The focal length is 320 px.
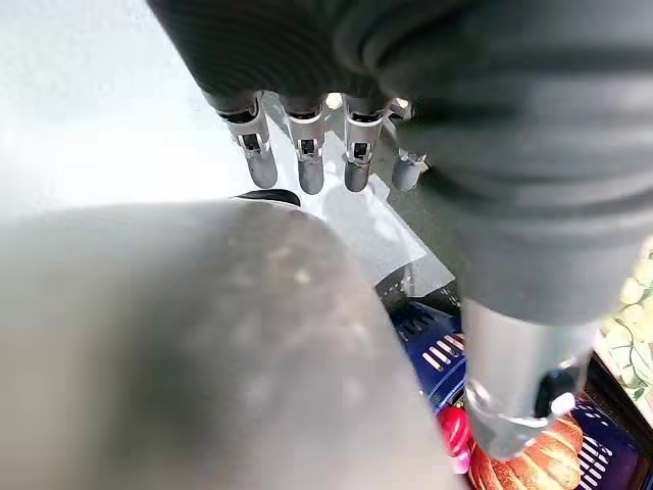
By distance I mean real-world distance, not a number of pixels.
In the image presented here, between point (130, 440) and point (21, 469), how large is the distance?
0.03 m

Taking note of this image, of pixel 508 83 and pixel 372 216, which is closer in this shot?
pixel 508 83

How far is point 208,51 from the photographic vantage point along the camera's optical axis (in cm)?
6.1

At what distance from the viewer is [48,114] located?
0.51 meters

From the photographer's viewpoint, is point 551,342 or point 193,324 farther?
point 193,324

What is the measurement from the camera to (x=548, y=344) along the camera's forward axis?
6.3cm

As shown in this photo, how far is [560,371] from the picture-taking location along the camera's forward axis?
0.07 m

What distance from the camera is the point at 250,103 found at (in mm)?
99

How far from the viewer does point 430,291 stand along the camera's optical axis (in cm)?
65.2

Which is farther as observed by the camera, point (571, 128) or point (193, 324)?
point (193, 324)

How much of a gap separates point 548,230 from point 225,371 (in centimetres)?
11.5

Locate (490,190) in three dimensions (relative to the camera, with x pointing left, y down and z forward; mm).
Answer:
(-26, -12, 53)

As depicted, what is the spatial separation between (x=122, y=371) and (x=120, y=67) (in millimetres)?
605

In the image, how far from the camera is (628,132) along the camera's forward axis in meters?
0.04

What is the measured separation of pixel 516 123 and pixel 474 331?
0.155 ft

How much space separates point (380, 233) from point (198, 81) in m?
0.61

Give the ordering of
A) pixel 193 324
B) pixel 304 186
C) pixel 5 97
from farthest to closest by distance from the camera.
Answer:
pixel 5 97 > pixel 304 186 > pixel 193 324

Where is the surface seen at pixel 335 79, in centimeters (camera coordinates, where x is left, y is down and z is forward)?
(0.0, -3.8, 6.6)

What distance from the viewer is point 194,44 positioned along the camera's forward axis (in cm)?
6.1

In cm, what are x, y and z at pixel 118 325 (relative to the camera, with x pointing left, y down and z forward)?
(8.4, 2.4, 12.6)

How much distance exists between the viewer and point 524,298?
0.06 m

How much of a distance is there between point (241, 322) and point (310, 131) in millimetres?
94

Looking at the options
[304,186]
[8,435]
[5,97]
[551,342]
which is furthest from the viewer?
[5,97]
